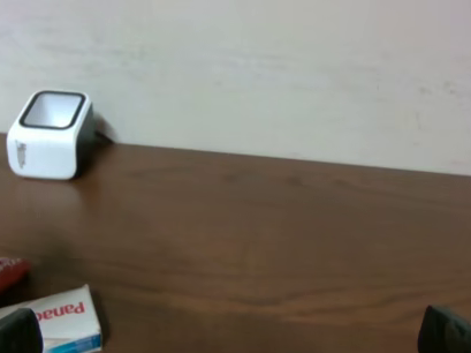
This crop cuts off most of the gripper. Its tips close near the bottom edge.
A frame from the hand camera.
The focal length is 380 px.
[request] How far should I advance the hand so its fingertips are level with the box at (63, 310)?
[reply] around 5.5 inches
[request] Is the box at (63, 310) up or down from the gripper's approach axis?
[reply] down
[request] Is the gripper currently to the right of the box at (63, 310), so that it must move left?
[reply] yes
